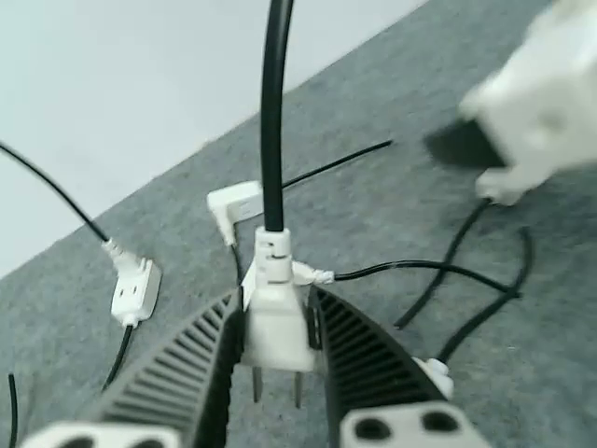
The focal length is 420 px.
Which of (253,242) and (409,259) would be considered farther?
(253,242)

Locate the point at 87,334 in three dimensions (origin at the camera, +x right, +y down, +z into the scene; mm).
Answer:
(-169, 88, 342)

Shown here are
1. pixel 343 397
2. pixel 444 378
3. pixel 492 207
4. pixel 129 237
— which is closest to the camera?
pixel 343 397

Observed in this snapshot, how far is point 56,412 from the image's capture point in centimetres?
29.6

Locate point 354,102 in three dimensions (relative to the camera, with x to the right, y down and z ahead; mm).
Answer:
(66, -143, 489)

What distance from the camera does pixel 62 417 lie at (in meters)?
0.292

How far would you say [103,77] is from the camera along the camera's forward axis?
40.9cm

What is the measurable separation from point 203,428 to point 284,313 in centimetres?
4.1

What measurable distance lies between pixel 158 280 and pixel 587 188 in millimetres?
347

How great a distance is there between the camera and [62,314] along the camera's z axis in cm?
36.5

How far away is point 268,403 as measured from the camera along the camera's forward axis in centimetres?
26.1

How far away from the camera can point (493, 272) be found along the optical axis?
0.946ft

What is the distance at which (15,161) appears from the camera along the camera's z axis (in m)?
0.394

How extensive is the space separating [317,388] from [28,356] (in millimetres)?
243

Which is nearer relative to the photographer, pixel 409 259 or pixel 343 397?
pixel 343 397

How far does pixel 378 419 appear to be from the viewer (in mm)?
75

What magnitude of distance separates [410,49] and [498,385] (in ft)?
1.435

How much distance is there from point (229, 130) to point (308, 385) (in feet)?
1.136

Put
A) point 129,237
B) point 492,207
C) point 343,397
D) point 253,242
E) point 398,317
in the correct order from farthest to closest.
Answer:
point 129,237, point 253,242, point 492,207, point 398,317, point 343,397

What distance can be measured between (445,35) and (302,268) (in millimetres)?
403

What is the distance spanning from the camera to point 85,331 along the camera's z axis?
34.4cm

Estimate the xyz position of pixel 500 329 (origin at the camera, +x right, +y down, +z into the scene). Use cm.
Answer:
(12.5, 6.4, 26.0)

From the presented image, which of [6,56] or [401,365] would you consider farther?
[6,56]
